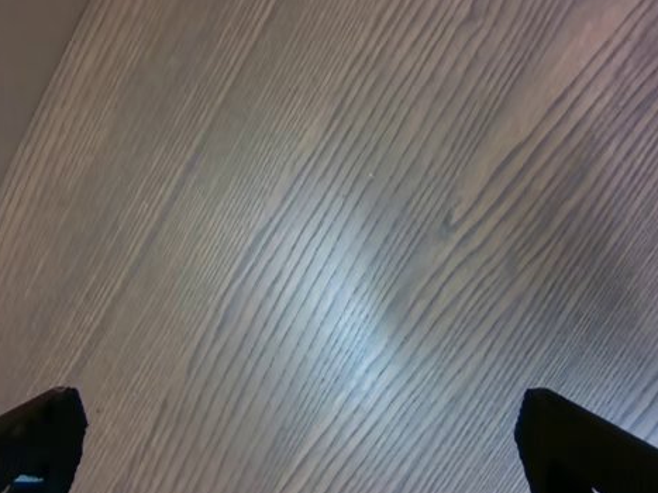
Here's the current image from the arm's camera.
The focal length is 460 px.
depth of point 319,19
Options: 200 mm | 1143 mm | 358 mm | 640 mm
358 mm

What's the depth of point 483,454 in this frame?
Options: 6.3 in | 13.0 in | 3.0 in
13.0 in

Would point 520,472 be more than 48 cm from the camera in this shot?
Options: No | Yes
No

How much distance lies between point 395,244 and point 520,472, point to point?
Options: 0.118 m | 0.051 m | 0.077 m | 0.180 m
0.180 m

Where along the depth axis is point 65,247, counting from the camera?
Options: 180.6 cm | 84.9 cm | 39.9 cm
39.9 cm

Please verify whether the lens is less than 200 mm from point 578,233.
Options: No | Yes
No

